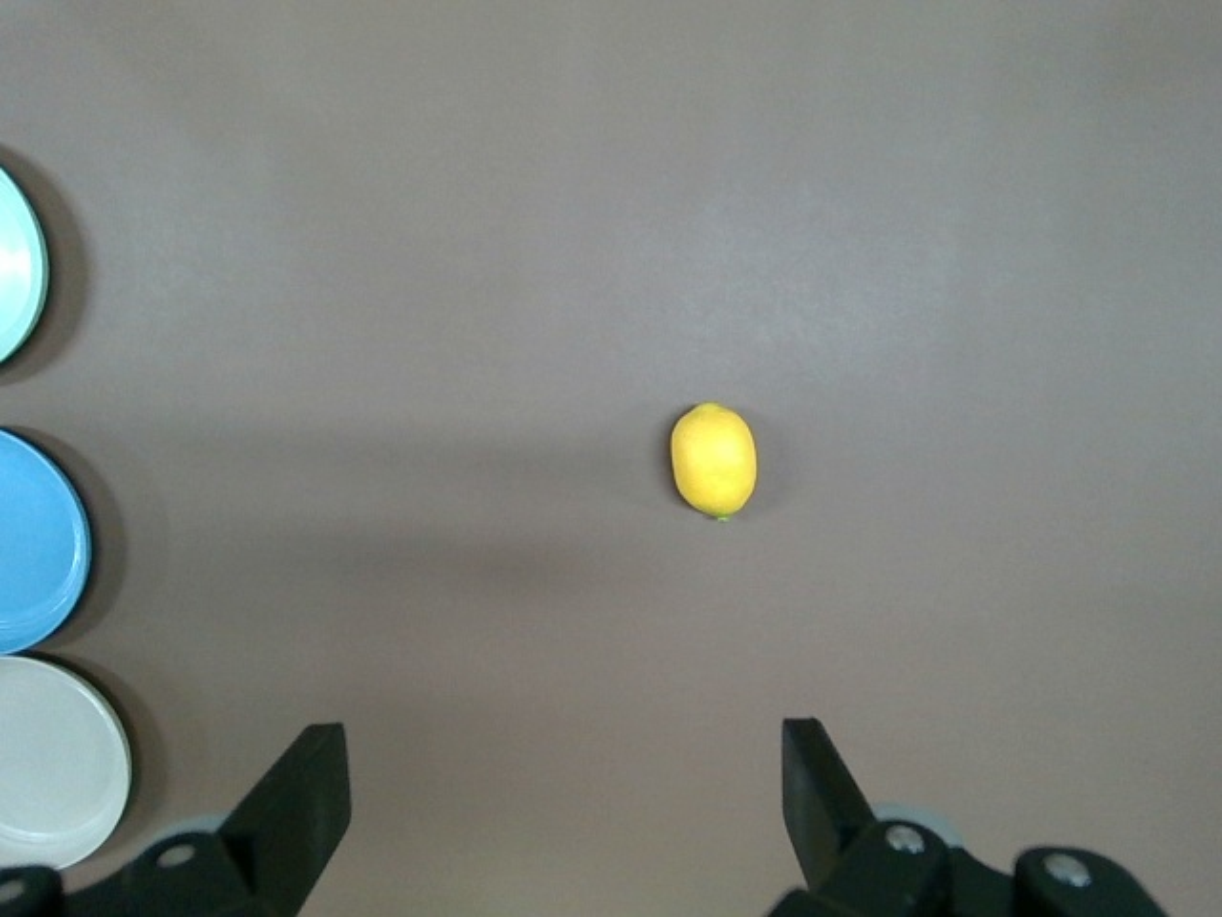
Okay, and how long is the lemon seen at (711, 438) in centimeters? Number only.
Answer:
8.6
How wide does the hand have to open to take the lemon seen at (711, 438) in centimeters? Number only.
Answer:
6.1
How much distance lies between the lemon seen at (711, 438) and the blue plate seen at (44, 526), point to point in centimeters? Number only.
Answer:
54.9
